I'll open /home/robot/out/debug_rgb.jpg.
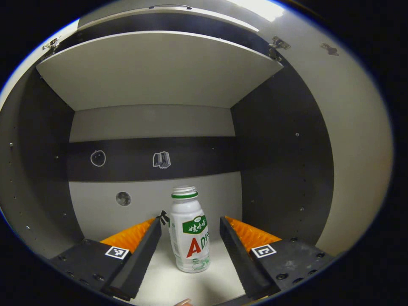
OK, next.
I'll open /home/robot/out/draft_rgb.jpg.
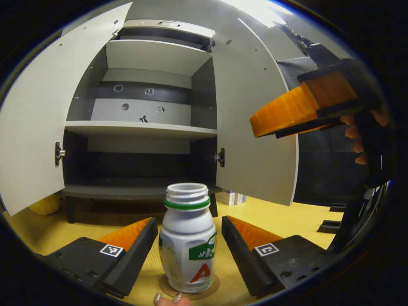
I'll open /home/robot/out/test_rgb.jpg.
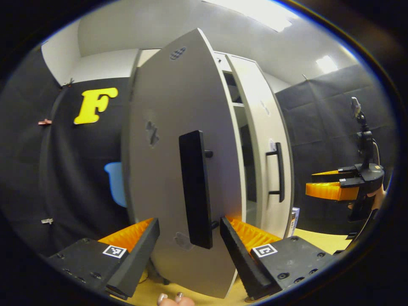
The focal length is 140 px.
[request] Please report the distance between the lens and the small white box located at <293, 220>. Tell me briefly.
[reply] Estimated at 0.49 m.
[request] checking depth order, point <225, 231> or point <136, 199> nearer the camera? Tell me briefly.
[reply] Point <225, 231> is closer to the camera.
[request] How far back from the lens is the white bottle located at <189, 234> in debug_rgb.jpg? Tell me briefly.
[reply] The camera is 0.17 m from the white bottle located at <189, 234> in debug_rgb.jpg.
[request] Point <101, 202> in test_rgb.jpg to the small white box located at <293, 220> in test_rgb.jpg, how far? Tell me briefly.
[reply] Roughly 1.11 m in a straight line.
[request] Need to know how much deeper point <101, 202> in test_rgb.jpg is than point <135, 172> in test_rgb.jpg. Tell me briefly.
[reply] Close to 0.34 m.
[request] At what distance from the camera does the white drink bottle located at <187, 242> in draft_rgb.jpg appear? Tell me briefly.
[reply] 0.09 m from the camera.
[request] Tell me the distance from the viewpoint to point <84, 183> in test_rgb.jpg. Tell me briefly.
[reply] That's 0.58 m.
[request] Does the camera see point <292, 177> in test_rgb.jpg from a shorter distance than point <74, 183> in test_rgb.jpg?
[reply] Yes.
